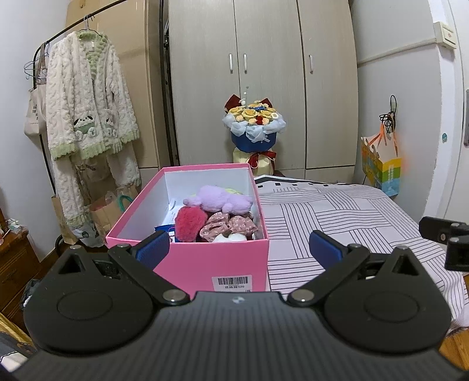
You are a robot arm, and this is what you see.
The pink box at <194, 268> and the purple plush toy at <212, 199>: which is further from the camera? Answer: It's the purple plush toy.
Work out how far the red fluffy ball at <191, 219> is from the camera's viewpoint. Give it in cm. Answer: The camera is 32.7cm from the red fluffy ball at <191, 219>.
Straight-line distance, the red fluffy ball at <191, 219> to the pink box at <194, 268>, in cm? Answer: Just about 9.7cm.
What is the length of the purple plush toy at <212, 199> at its widest or tallest, whichever is longer, in cm? Answer: Somewhere around 9.9cm.
